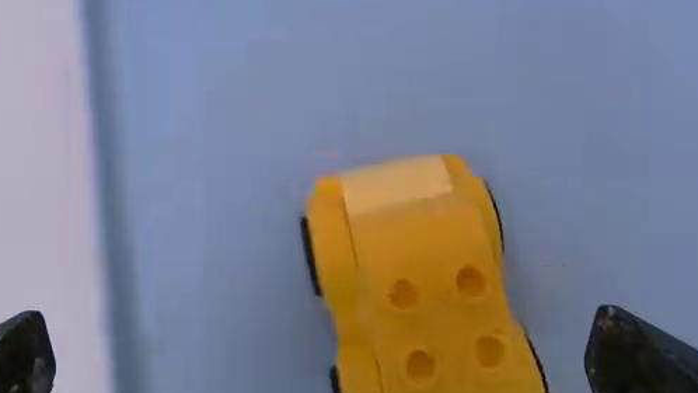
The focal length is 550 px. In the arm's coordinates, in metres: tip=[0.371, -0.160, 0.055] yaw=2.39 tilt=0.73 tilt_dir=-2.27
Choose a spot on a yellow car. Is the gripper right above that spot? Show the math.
Yellow car: at (438, 280)
Spot straight below the gripper: (333, 321)
Offset right in the image ≈ 0.027 m
Offset up in the image ≈ 0.011 m
Image right, in the arm's axes = (cos(yaw), sin(yaw)) = (cos(2.39), sin(2.39)) = (-0.731, 0.683)
Image up, in the arm's axes = (-sin(yaw), cos(yaw)) = (-0.683, -0.731)
Move = offset right × image right + offset up × image up = 0.027 × (-0.731, 0.683) + 0.011 × (-0.683, -0.731) = (-0.027, 0.010) m
Target = tip + move = (0.371, -0.160) + (-0.027, 0.010) = (0.344, -0.150) m
Distance to move = √((-0.027)² + 0.010²) = 0.029 m
Lined up (within 0.02 m)? 0.029 ≥ 0.02, so no
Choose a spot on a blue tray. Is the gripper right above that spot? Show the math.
Blue tray: at (203, 89)
Spot straight below the gripper: (333, 321)
Offset right in the image ≈ -0.049 m
Offset up in the image ≈ 0.083 m
Image right, in the arm's axes = (cos(yaw), sin(yaw)) = (cos(2.39), sin(2.39)) = (-0.731, 0.683)
Image up, in the arm's axes = (-sin(yaw), cos(yaw)) = (-0.683, -0.731)
Move = offset right × image right + offset up × image up = -0.049 × (-0.731, 0.683) + 0.083 × (-0.683, -0.731) = (-0.021, -0.094) m
Target = tip + move = (0.371, -0.160) + (-0.021, -0.094) = (0.350, -0.254) m
Distance to move = √((-0.021)² + (-0.094)²) = 0.096 m
Lined up (within 0.02 m)? 0.096 ≥ 0.02, so no
